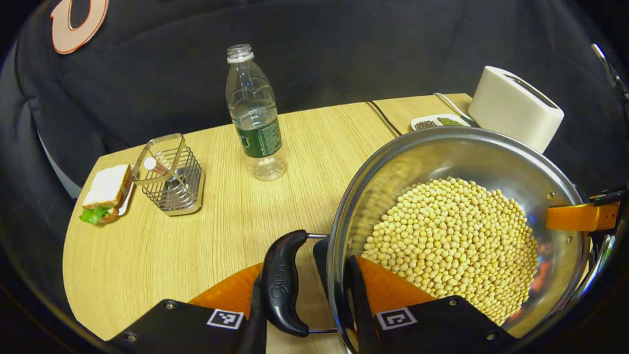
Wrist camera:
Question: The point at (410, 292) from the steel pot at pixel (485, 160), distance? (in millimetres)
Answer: About 201 millimeters.

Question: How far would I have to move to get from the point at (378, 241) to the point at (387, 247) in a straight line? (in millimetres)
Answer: About 11 millimeters.

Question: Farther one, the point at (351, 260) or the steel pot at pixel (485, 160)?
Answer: The steel pot at pixel (485, 160).

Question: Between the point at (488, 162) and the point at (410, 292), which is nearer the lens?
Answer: The point at (410, 292).

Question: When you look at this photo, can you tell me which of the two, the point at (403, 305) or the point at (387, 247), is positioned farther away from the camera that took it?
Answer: The point at (387, 247).

